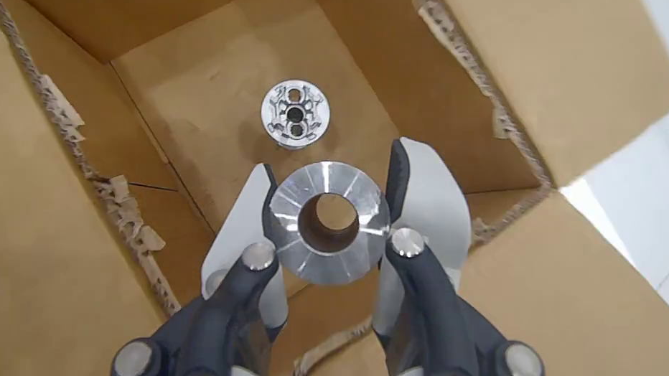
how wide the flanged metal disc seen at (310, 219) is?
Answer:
3.3 cm
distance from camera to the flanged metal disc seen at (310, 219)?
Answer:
10.6 cm
